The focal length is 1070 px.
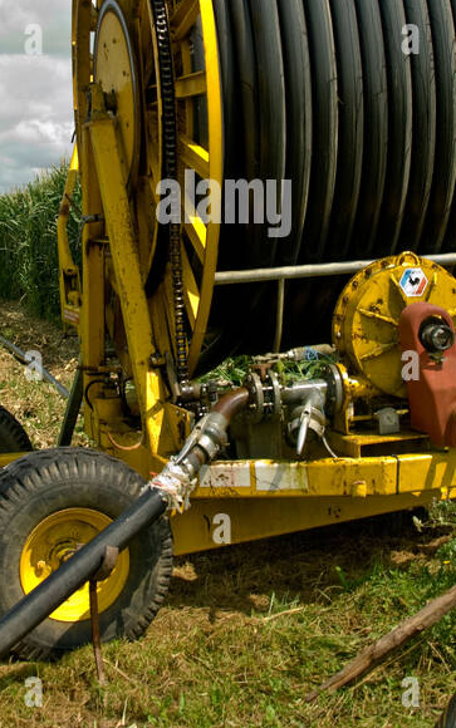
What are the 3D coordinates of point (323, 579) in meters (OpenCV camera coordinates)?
(0.44, 0.98, 5.00)

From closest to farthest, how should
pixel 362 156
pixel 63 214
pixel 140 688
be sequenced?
pixel 140 688, pixel 362 156, pixel 63 214

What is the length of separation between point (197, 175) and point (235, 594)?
1.90 m

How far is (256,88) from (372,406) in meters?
1.45

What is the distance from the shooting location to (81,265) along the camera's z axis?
5935 millimetres

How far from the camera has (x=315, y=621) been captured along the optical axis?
4.38m

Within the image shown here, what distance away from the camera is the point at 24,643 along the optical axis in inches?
158

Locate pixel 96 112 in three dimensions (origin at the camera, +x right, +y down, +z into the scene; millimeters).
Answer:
(-668, -1276, 5293)

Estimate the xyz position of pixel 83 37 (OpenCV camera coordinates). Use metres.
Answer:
(-0.84, -1.91, 6.06)

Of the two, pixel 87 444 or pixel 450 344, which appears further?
pixel 87 444

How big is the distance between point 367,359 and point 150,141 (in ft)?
5.05

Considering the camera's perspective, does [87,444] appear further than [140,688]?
Yes

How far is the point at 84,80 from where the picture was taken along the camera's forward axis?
6084 mm

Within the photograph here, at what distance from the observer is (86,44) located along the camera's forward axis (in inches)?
239

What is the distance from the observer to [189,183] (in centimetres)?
465

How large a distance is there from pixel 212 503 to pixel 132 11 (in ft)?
8.19

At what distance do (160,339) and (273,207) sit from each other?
998mm

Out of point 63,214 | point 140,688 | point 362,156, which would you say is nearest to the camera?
point 140,688

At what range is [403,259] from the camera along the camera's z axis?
4.48 metres

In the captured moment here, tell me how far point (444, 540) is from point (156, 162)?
7.60 ft

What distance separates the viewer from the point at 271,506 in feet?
15.2

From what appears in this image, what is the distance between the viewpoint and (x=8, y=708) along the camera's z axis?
3.77 metres

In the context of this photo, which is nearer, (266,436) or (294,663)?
(294,663)
